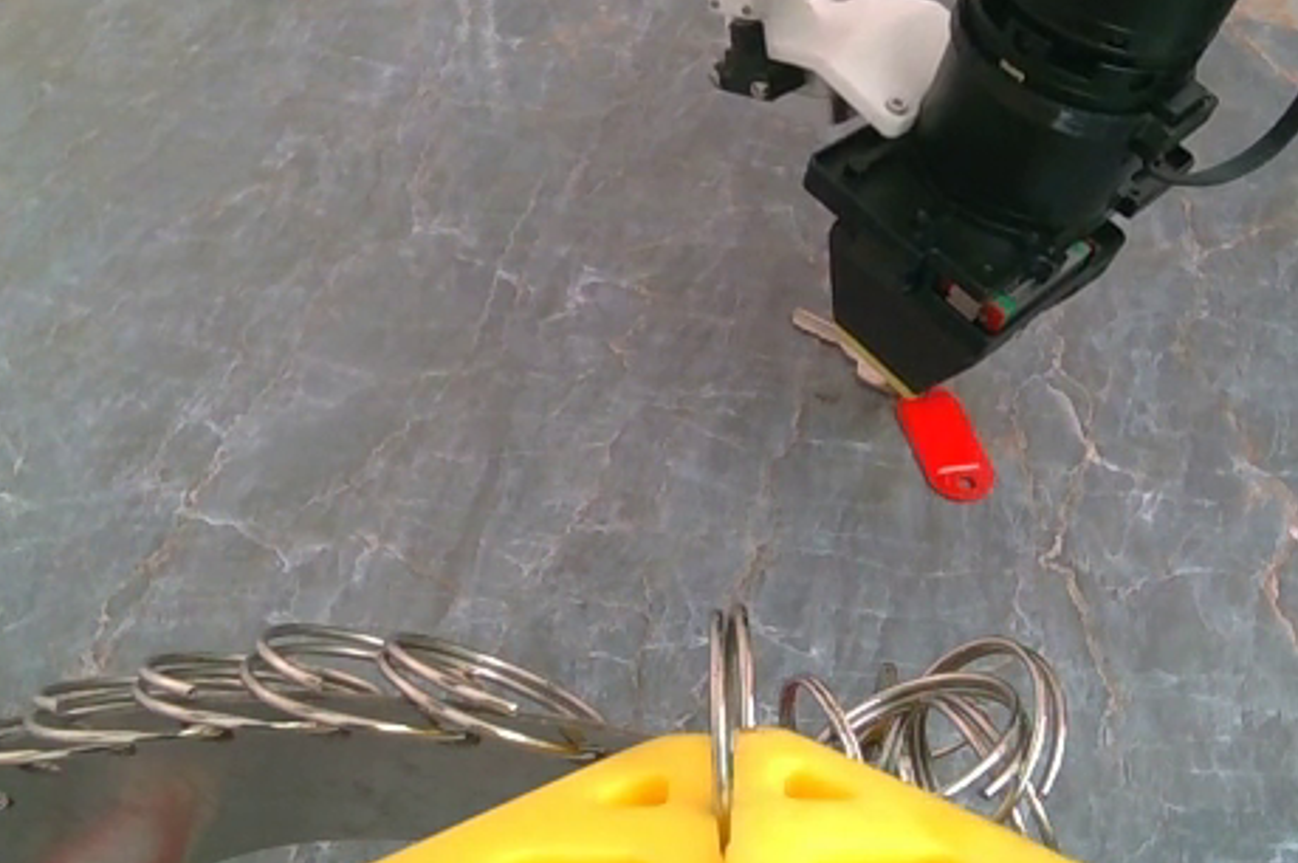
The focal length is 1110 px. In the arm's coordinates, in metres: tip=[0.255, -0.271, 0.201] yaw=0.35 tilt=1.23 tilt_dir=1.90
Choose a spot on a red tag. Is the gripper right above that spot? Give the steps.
Red tag: at (938, 430)
Spot straight below the gripper: below the image
Error right in the image ≈ 0.080 m
Error up in the image ≈ 0.206 m
Image right, in the arm's axes = (cos(yaw), sin(yaw)) = (cos(0.35), sin(0.35)) = (0.939, 0.343)
Image up, in the arm's axes = (-sin(yaw), cos(yaw)) = (-0.343, 0.939)
Move = error right × image right + error up × image up = 0.080 × (0.939, 0.343) + 0.206 × (-0.343, 0.939) = (0.004, 0.221) m
Goal = tip + move = (0.255, -0.271) + (0.004, 0.221) = (0.259, -0.050) m
Length of the move = √(0.004² + 0.221²) = 0.221 m
Lined up (within 0.02 m)? 0.221 ≥ 0.02, so no
